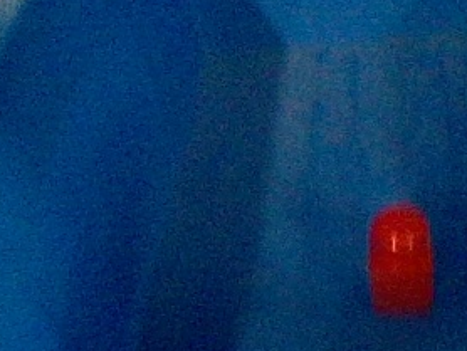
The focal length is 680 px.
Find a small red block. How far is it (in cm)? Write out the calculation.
Pixel: (400, 259)
Edges: (368, 259), (434, 259)
Size in pixels = 434 - 368 = 66 px
True size ~ 3.1 cm
Depth = focal length * true size / size in pixels = 680 * 3.1 / 66 = 31.9 cm
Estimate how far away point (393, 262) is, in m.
0.315
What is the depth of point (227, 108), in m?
0.488
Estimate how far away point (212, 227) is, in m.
0.419
